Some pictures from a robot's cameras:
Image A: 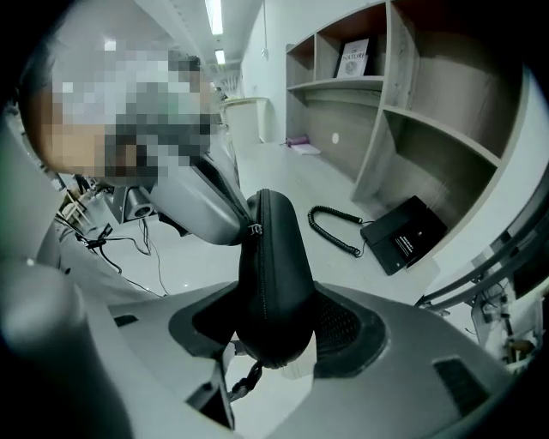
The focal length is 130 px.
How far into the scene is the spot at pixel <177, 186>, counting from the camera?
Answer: about 2.4 inches
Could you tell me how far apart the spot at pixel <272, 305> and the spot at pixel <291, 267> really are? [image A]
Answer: about 1.3 inches
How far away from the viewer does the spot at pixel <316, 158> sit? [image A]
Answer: about 24.6 inches
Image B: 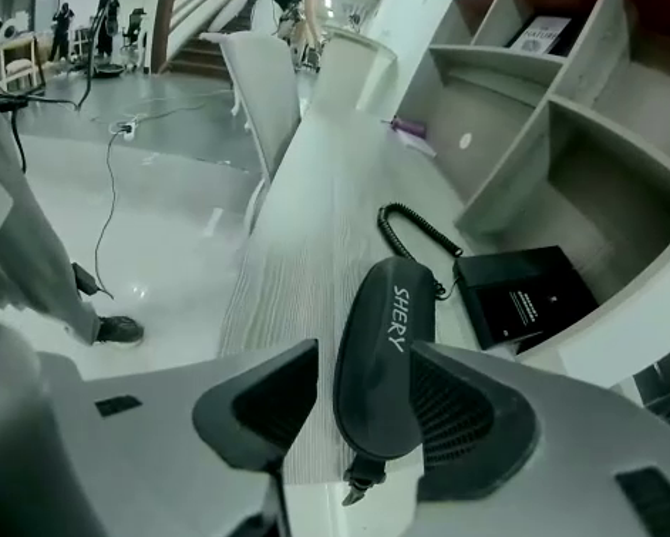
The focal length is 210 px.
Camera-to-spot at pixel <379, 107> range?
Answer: about 51.5 inches
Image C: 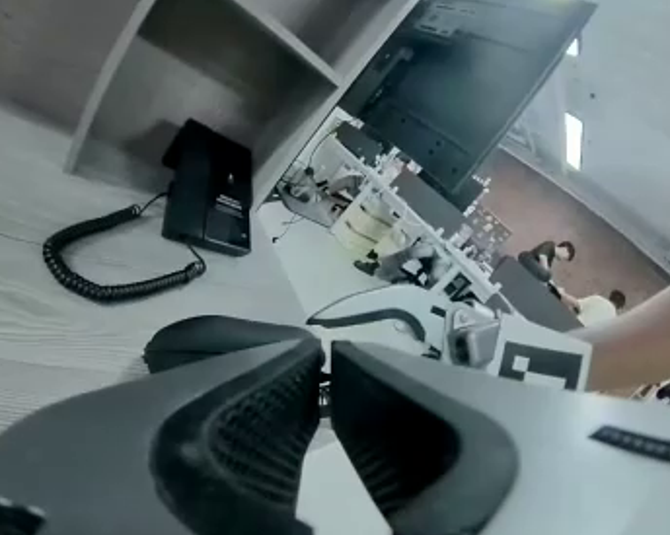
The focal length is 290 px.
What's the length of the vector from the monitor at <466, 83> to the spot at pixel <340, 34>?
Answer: about 21.0 inches
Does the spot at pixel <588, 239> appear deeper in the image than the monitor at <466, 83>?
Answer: yes
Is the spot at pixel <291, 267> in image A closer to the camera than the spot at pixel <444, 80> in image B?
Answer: yes
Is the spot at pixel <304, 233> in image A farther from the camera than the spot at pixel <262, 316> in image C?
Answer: no
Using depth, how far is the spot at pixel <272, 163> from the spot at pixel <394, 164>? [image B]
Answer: about 11.5 inches
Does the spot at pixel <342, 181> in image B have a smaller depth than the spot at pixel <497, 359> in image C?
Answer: no
